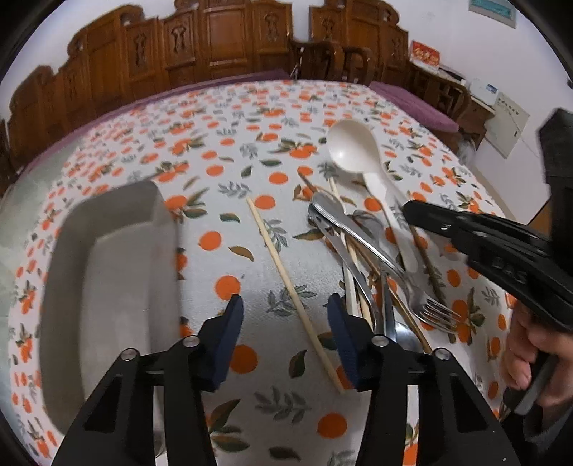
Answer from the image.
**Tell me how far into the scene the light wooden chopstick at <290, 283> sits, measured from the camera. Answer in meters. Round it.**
About 0.17 m from the camera.

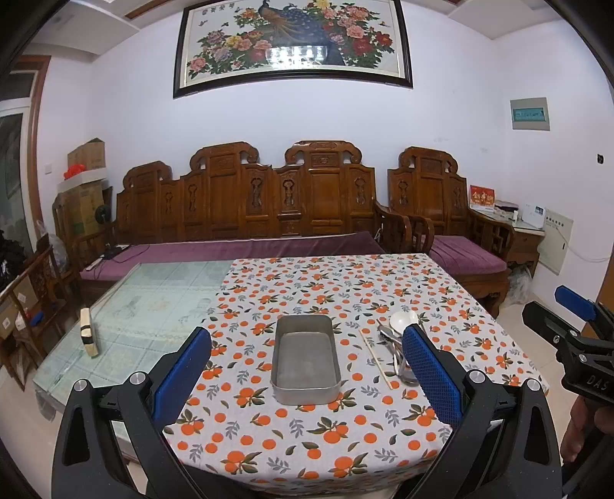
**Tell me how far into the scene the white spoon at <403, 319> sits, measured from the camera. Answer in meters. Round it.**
About 0.55 m from the camera.

